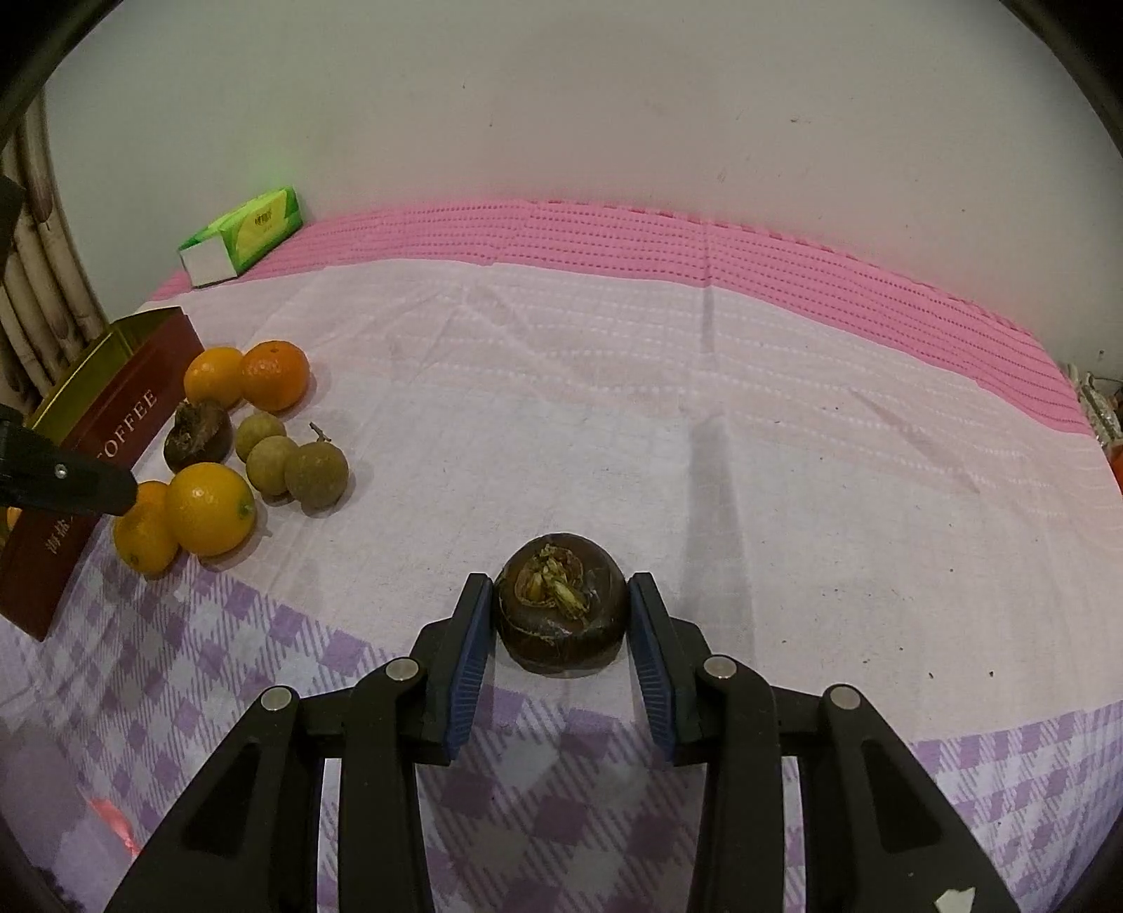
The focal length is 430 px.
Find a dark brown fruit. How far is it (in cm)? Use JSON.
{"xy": [559, 590], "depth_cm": 10.5}
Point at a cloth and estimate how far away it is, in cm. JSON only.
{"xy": [848, 470], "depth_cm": 15.9}
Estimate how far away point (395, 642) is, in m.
0.119
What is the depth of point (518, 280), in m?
0.259
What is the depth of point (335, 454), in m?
0.145
